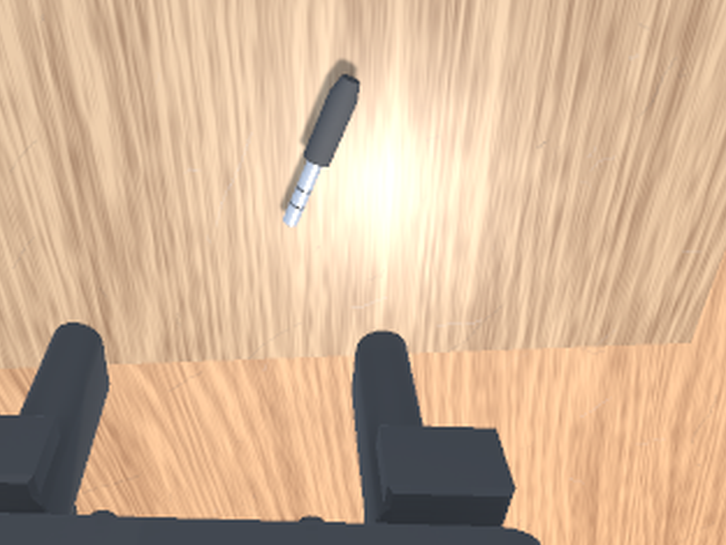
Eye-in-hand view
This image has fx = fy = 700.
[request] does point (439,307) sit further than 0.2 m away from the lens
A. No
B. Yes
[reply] B. Yes
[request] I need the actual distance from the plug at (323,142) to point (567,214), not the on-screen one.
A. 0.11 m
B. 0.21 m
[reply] A. 0.11 m
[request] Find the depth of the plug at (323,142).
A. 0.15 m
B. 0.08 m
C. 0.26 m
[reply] C. 0.26 m
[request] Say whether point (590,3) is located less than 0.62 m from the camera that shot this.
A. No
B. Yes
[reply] B. Yes
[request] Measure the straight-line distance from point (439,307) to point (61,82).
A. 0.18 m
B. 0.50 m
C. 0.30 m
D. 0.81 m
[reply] A. 0.18 m
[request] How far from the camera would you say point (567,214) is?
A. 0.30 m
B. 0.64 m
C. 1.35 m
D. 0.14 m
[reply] A. 0.30 m
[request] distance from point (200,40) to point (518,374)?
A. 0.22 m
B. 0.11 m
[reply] A. 0.22 m
